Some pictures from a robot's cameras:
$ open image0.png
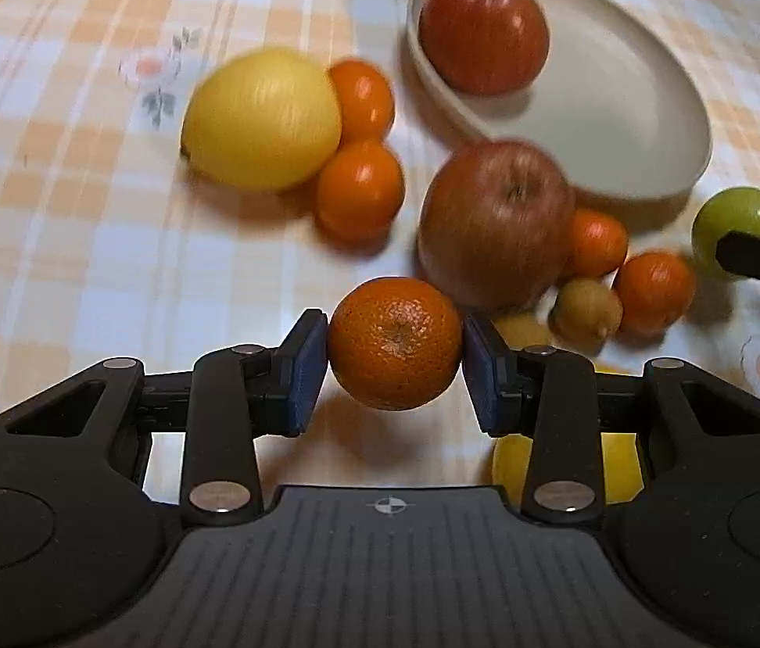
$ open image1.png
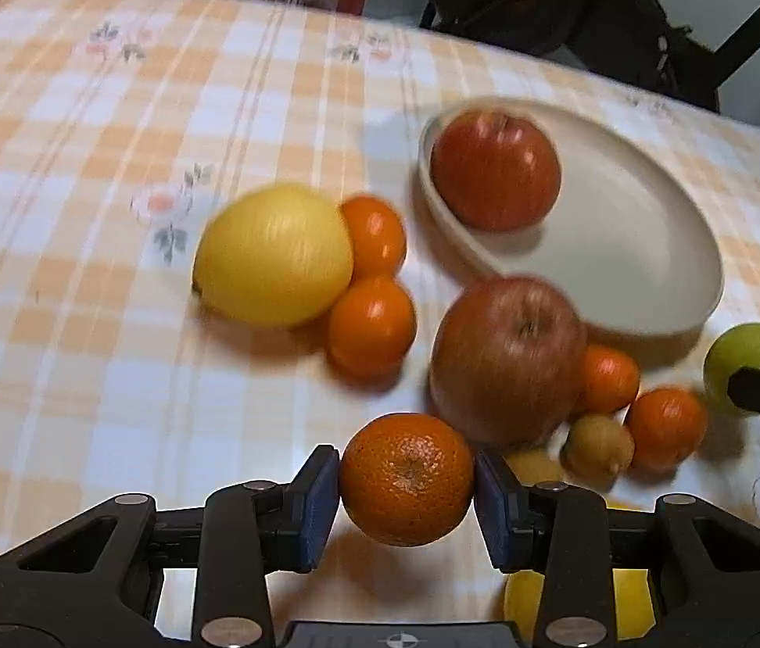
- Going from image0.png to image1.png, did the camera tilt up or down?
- up
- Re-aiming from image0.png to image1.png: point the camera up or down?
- up
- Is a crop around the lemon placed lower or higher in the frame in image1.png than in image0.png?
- lower
